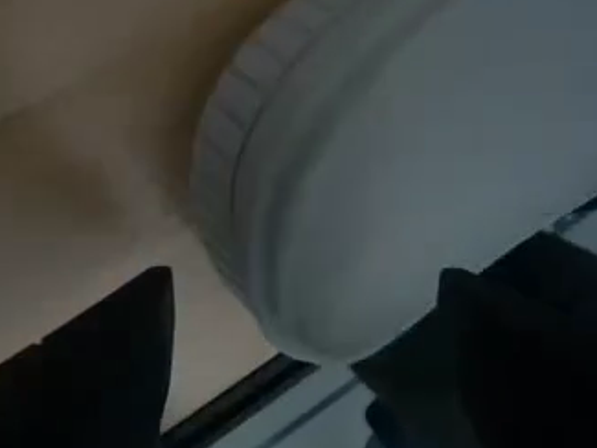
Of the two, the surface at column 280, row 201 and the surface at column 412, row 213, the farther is the surface at column 412, row 213.
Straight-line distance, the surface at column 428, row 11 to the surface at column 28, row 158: 7.2 cm.
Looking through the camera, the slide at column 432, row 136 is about 11.4 cm away.
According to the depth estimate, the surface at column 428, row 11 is 9.9 cm from the camera.
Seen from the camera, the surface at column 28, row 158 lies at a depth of 9.9 cm.
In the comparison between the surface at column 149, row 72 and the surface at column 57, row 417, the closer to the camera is the surface at column 57, row 417.
